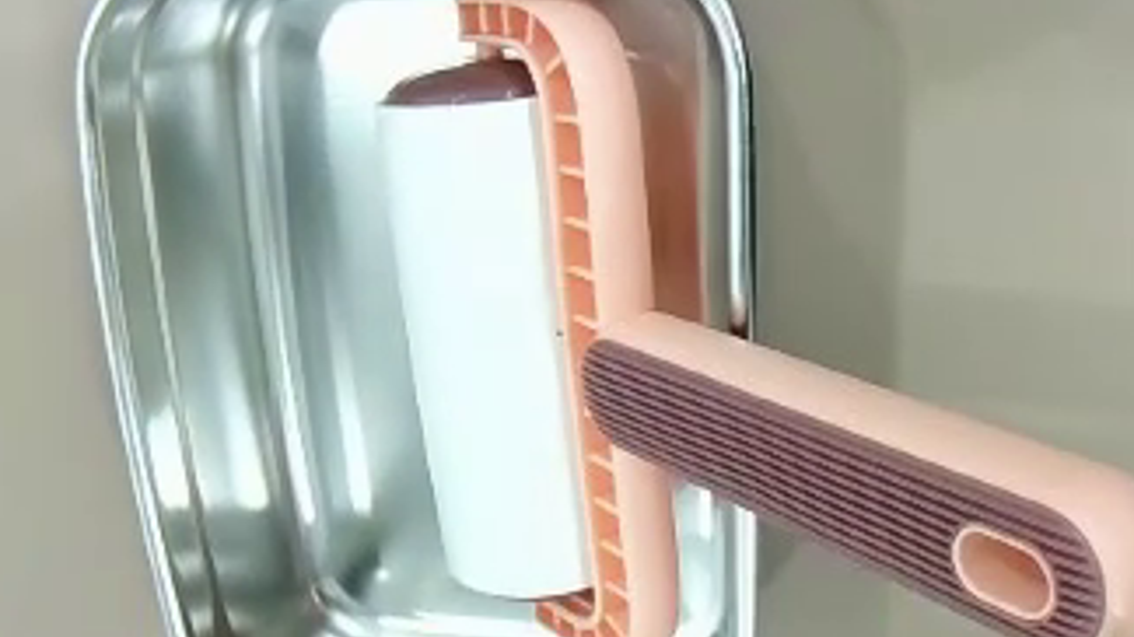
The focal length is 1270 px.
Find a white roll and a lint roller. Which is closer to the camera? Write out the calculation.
White roll: pixel (460, 131), depth ~ 22.0 cm
Lint roller: pixel (1044, 544), depth ~ 14.9 cm
Compare the depths: 14.9 < 22.0
Closer to the camera: lint roller
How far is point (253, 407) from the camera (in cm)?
27.8
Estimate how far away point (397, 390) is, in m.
0.288
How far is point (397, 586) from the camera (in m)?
0.306
